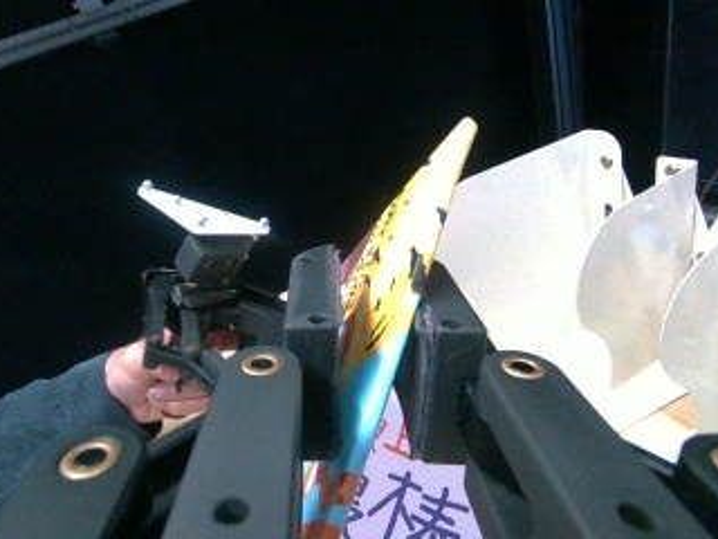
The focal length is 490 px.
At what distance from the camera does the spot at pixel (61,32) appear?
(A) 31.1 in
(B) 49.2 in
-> A
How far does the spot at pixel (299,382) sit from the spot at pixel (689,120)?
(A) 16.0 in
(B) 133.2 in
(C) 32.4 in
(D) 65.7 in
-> D
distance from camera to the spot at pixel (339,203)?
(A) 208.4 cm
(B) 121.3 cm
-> B
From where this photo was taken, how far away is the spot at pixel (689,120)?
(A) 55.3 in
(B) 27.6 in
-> A
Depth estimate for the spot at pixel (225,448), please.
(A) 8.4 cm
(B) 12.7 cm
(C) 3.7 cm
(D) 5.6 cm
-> D
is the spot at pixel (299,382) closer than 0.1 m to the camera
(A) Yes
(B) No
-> A
